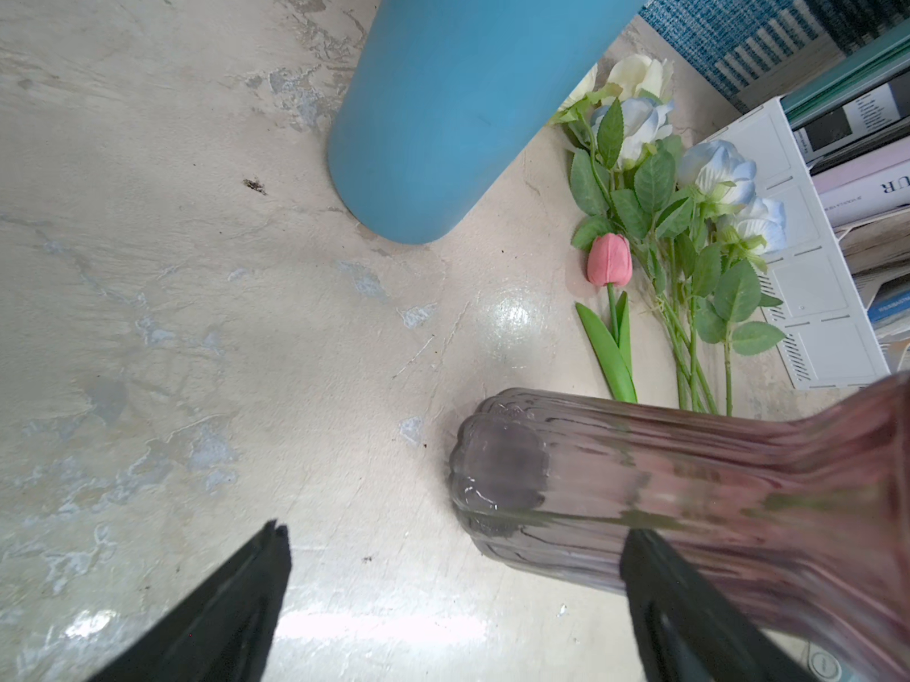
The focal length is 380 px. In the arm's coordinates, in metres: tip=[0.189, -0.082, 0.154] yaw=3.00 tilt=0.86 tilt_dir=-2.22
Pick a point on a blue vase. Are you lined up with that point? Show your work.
Blue vase: pixel (468, 69)
Where the gripper would land if lowered straight down: (336, 485)
Error right in the image ≈ 0.007 m
Error up in the image ≈ 0.148 m
Image right, in the arm's axes = (cos(yaw), sin(yaw)) = (cos(3.00), sin(3.00)) = (-0.990, 0.141)
Image up, in the arm's axes = (-sin(yaw), cos(yaw)) = (-0.141, -0.990)
Move = error right · image right + error up · image up = 0.007 · (-0.990, 0.141) + 0.148 · (-0.141, -0.990) = (-0.028, -0.146) m
Target = tip + move = (0.189, -0.082) + (-0.028, -0.146) = (0.161, -0.228) m
Length of the move = √((-0.028)² + (-0.146)²) = 0.149 m
Lined up (within 0.02 m)? 0.149 ≥ 0.02, so no
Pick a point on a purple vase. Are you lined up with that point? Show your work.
Purple vase: pixel (791, 498)
Where the gripper would land if lowered straight down: (336, 485)
Error right in the image ≈ 0.082 m
Error up in the image ≈ 0.010 m, ignoring height (the point only appears below the landing spot because of the viewpoint)
Image right, in the arm's axes = (cos(yaw), sin(yaw)) = (cos(3.00), sin(3.00)) = (-0.990, 0.141)
Image up, in the arm's axes = (-sin(yaw), cos(yaw)) = (-0.141, -0.990)
Move = error right · image right + error up · image up = 0.082 · (-0.990, 0.141) + 0.010 · (-0.141, -0.990) = (-0.083, 0.002) m
Target = tip + move = (0.189, -0.082) + (-0.083, 0.002) = (0.106, -0.080) m
Length of the move = √((-0.083)² + 0.002²) = 0.083 m
Lined up (within 0.02 m)? 0.083 ≥ 0.02, so no
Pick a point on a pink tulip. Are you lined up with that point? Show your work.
Pink tulip: pixel (609, 257)
Where the gripper would land if lowered straight down: (336, 485)
Error right in the image ≈ 0.201 m
Error up in the image ≈ 0.161 m
Image right, in the arm's axes = (cos(yaw), sin(yaw)) = (cos(3.00), sin(3.00)) = (-0.990, 0.141)
Image up, in the arm's axes = (-sin(yaw), cos(yaw)) = (-0.141, -0.990)
Move = error right · image right + error up · image up = 0.201 · (-0.990, 0.141) + 0.161 · (-0.141, -0.990) = (-0.222, -0.131) m
Target = tip + move = (0.189, -0.082) + (-0.222, -0.131) = (-0.033, -0.213) m
Length of the move = √((-0.222)² + (-0.131)²) = 0.258 m
Lined up (within 0.02 m)? 0.258 ≥ 0.02, so no
